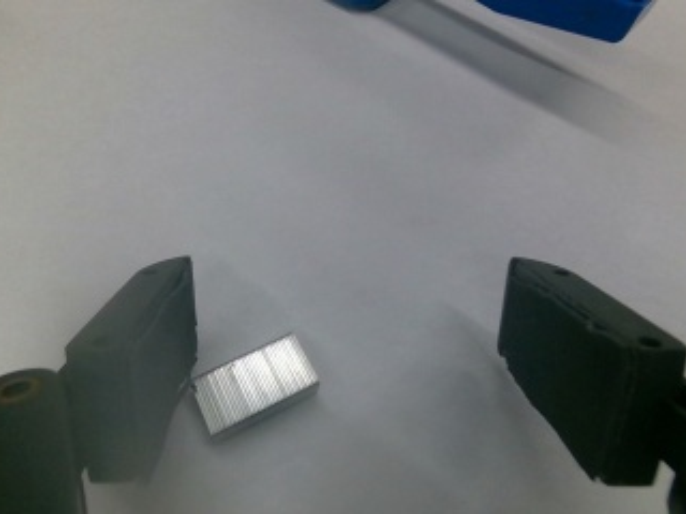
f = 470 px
What's the camera depth reading for point (644, 217)?
Options: 6 inches | 27 inches | 12 inches | 59 inches
6 inches
From where this photo was taken, how far away is point (582, 78)?
Options: 7 inches | 3 inches
7 inches
Is point (187, 476) nearer the camera than point (140, 427), or is it the reverse?
Options: point (187, 476) | point (140, 427)
point (140, 427)
Can you estimate how far point (582, 78) is from point (142, 52)?
Options: 4 inches | 6 inches
6 inches
How far does point (616, 230) lie from the point of view of this shot?
Options: 3 inches | 9 inches | 16 inches | 5 inches
5 inches
